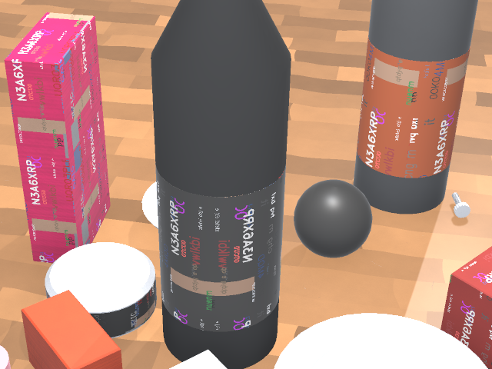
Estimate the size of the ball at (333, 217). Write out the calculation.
Actual size ≈ 6.5 cm
Edges: (305, 246), (360, 191)
Size in pixels = sqrt((360 - 305)^2 + (246 - 191)^2) = 78 px
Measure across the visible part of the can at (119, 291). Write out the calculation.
Actual size ≈ 8.6 cm
Edges: (62, 255), (153, 312)
Size in pixels = sqrt((153 - 62)^2 + (312 - 255)^2) = 107 px
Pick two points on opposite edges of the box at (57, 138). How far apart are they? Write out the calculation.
Actual size ≈ 19.7 cm
Edges: (47, 12), (67, 251)
Size in pixels = sqrt((67 - 47)^2 + (251 - 12)^2) = 240 px
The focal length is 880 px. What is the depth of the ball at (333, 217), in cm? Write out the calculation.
Distance = focal length * actual size / size in pixels = 880 * 6.5 / 78 = 73.3 cm
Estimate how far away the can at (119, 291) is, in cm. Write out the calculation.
Distance = focal length * actual size / size in pixels = 880 * 8.6 / 107 = 70.7 cm
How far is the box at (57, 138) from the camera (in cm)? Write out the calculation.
Distance = focal length * actual size / size in pixels = 880 * 19.7 / 240 = 72.2 cm
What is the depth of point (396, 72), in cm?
74.5
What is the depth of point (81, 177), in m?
0.723
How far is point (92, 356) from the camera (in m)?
0.583
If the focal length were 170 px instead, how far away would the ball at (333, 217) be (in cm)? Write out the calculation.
Distance = focal length * actual size / size in pixels = 170 * 6.5 / 78 = 14.2 cm
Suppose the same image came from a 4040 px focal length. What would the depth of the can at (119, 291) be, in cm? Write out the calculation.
Distance = focal length * actual size / size in pixels = 4040 * 8.6 / 107 = 324.7 cm
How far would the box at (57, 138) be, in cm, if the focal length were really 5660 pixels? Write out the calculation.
Distance = focal length * actual size / size in pixels = 5660 * 19.7 / 240 = 464.6 cm
